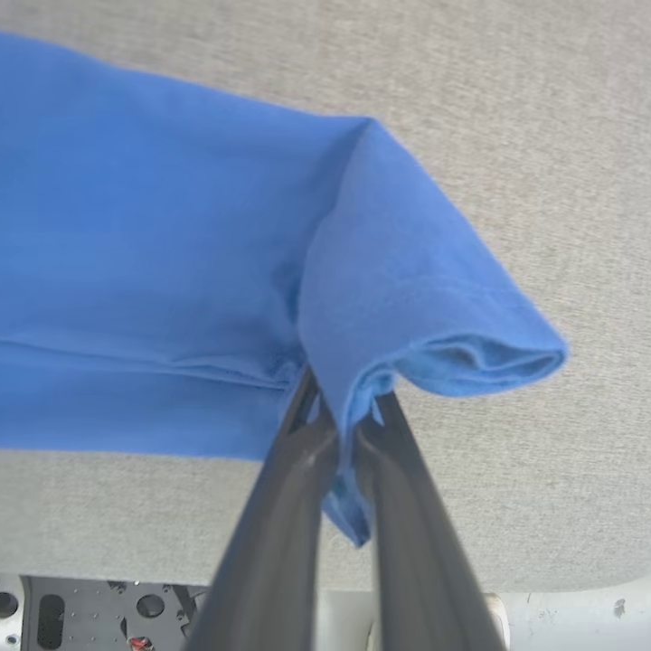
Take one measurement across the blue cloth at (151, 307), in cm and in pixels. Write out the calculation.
Real size ≈ 13.4 cm
Edges: (145, 452), (161, 76)
Size in pixels = sqrt((161 - 145)^2 + (452 - 76)^2) = 376 px
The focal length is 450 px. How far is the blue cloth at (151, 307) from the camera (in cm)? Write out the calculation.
Distance = focal length * real size / size in pixels = 450 * 13.4 / 376 = 16.0 cm
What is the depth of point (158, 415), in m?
0.167
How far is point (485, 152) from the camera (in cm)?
18.4
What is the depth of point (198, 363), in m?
0.164
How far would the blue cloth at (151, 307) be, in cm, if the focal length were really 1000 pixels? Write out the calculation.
Distance = focal length * real size / size in pixels = 1000 * 13.4 / 376 = 35.6 cm
